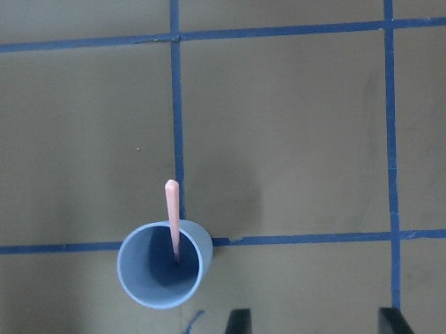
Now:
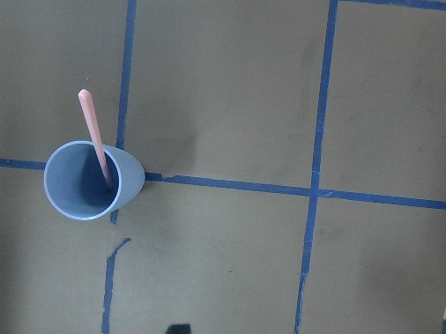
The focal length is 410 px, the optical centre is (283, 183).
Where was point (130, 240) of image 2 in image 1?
[203, 312]
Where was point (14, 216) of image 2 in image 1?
[78, 303]
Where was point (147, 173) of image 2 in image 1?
[214, 239]
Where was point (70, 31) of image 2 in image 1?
[114, 101]
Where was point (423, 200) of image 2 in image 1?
out of view
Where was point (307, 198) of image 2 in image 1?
[388, 243]
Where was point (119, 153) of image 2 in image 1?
[191, 228]
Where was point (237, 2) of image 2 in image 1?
[286, 46]
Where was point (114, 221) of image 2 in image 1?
hidden
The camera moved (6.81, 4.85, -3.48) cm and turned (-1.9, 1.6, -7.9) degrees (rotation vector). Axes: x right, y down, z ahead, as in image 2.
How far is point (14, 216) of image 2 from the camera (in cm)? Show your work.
In image 1: (78, 303)
Lens distortion: small
With the camera's turn undone = (78, 303) rotated by (1.9, -1.6, 7.9) degrees = (51, 260)
Shift in y = 260 − 216 = 44 px
Pixels from centre = 260 − 183 = 77 px
Depth = (focal length × move down − pixels from centre × move ahead) / shift = (410 × 4.85 − 77 × (-3.48)) / 44 = (1988.5 − (-267.96)) / 44 = 2256.46 / 44 = 51.3 cm
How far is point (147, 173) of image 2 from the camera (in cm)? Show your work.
In image 1: (214, 239)
Lens distortion: small
With the camera's turn undone = (214, 239) rotated by (1.9, -1.6, 7.9) degrees = (196, 215)
Shift in x = 196 − 147 = 49 px
Pixels from centre = 196 − 283 = -87 px
Depth = (focal length × move right − pixels from centre × move ahead) / shift = (410 × 6.81 − (-87) × (-3.48)) / 49 = (2792.1 − 302.76) / 49 = 2489.34 / 49 = 50.8 cm
